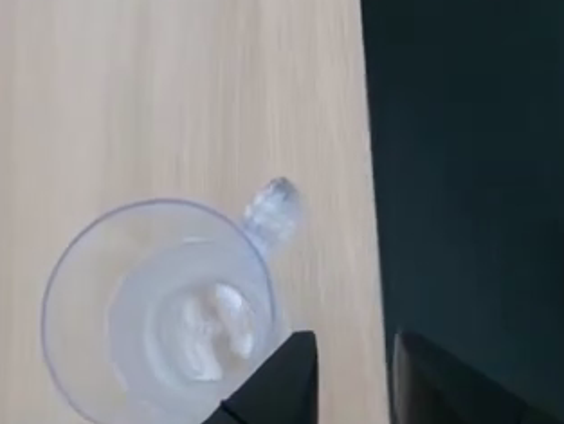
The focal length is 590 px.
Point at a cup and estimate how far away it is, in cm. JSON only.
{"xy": [164, 329], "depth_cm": 25.7}
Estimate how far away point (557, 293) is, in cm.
38.4
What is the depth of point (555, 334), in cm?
37.9
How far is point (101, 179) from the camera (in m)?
0.273
